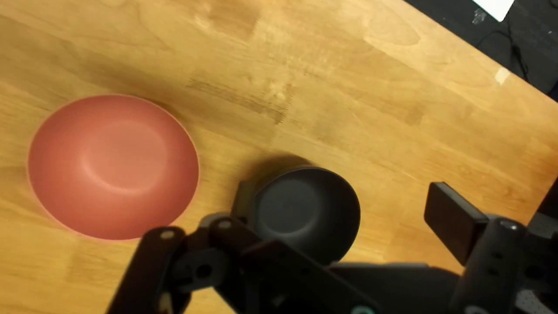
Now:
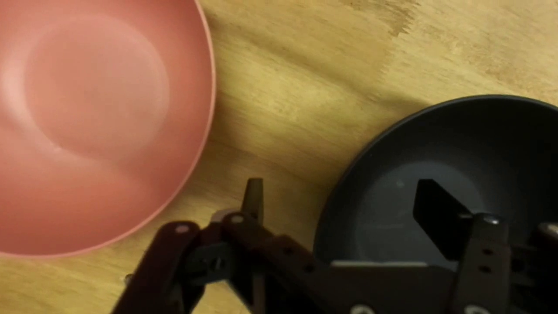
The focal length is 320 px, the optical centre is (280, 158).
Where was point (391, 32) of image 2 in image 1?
[274, 122]
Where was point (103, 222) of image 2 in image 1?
[147, 222]
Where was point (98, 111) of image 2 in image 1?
[130, 166]
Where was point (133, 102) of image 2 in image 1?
[148, 161]
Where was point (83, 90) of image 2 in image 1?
[121, 156]
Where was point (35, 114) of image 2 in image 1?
[96, 169]
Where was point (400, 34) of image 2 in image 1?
[279, 123]
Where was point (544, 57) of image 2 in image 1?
[343, 131]
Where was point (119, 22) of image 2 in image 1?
[140, 124]
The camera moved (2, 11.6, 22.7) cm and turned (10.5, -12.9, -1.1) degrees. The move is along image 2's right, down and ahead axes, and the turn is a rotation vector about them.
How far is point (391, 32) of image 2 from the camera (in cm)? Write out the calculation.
In image 1: (274, 122)
Lens distortion: small
Corrected for the turn = (274, 122) rotated by (-10.5, 12.9, 1.1) degrees = (347, 182)
Shift in y = 182 - 32 = 150 px
Pixels from centre = 182 - 158 = 24 px
Depth = (focal length · move down - pixels from centre · move ahead) / shift = (320 · 11.6 - 24 · 22.7) / 150 = (3712 - 544.8) / 150 = 3167.2 / 150 = 21.1 cm
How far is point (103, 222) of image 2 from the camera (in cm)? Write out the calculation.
In image 1: (147, 222)
Lens distortion: small
Corrected for the turn = (147, 222) rotated by (-10.5, 12.9, 1.1) degrees = (219, 278)
Shift in x = 219 - 103 = 116 px
Pixels from centre = 219 - 280 = -61 px
Depth = (focal length · move right - pixels from centre · move ahead) / shift = (320 · 2 - (-61) · 22.7) / 116 = (640 - (-1384.7)) / 116 = 2024.7 / 116 = 17.5 cm
